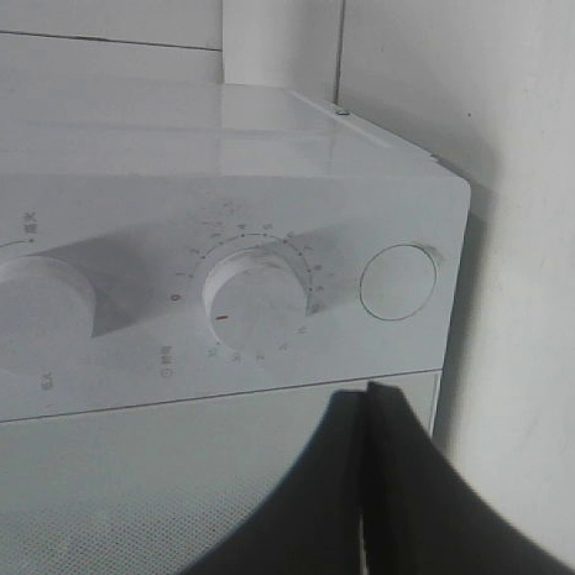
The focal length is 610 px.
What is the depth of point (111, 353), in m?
0.236
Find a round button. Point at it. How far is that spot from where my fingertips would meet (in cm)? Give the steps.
Where the fingertips would meet: at (364, 432), depth ≈ 12.0 cm
Round button: at (401, 277), depth ≈ 26.6 cm
Ahead = object depth − fingertip depth = 26.6 − 12.0 = 14.6 cm
Right of the fingertips ≈ 1.6 cm
Down from the fingertips ≈ -2.9 cm
Straight-line distance = √(ahead² + right² + down²) = √(14.6² + 1.6² + (-2.9)²) = 15.0 cm
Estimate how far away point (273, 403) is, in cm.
27.1
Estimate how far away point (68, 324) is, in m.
0.210
